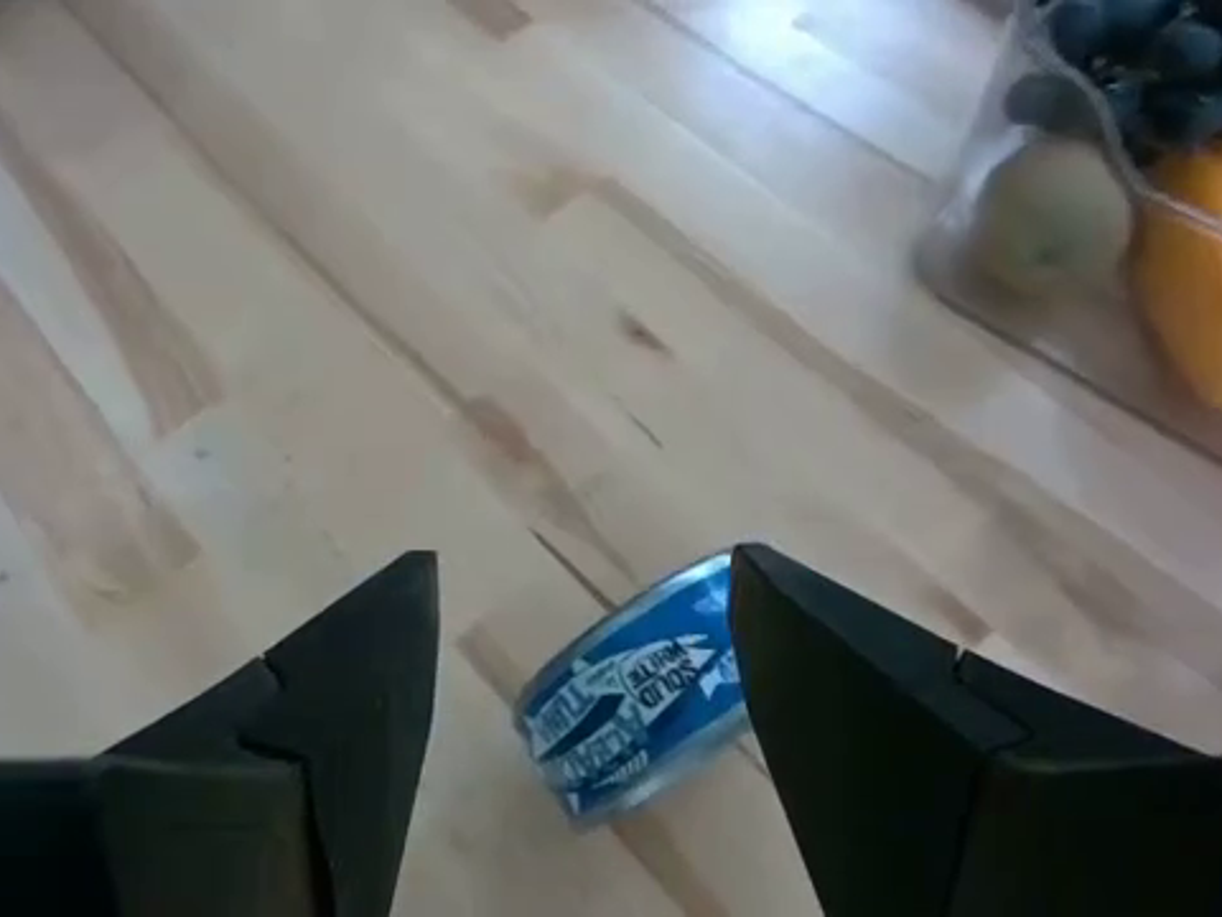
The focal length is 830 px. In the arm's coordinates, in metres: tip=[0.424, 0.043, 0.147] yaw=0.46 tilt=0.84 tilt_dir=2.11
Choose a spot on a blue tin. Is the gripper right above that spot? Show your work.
Blue tin: pixel (632, 709)
Where the gripper would land: (604, 704)
Gap right in the image ≈ 0.006 m
Gap up in the image ≈ -0.001 m
Image right, in the arm's axes = (cos(yaw), sin(yaw)) = (cos(0.46), sin(0.46)) = (0.896, 0.444)
Image up, in the arm's axes = (-sin(yaw), cos(yaw)) = (-0.444, 0.896)
Move = gap right × image right + gap up × image up = 0.006 × (0.896, 0.444) + (-0.001) × (-0.444, 0.896) = (0.006, 0.002) m
Goal = tip + move = (0.424, 0.043) + (0.006, 0.002) = (0.430, 0.045) m
Distance to move = √(0.006² + 0.002²) = 0.006 m
Lined up (within 0.02 m)? 0.006 < 0.02, so yes
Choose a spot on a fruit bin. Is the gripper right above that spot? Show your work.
Fruit bin: pixel (1067, 317)
Where the gripper would land: (604, 704)
Gap right in the image ≈ 0.177 m
Gap up in the image ≈ 0.151 m
Image right, in the arm's axes = (cos(yaw), sin(yaw)) = (cos(0.46), sin(0.46)) = (0.896, 0.444)
Image up, in the arm's axes = (-sin(yaw), cos(yaw)) = (-0.444, 0.896)
Move = gap right × image right + gap up × image up = 0.177 × (0.896, 0.444) + 0.151 × (-0.444, 0.896) = (0.092, 0.214) m
Goal = tip + move = (0.424, 0.043) + (0.092, 0.214) = (0.516, 0.257) m
Distance to move = √(0.092² + 0.214²) = 0.233 m
Lined up (within 0.02 m)? 0.233 ≥ 0.02, so no
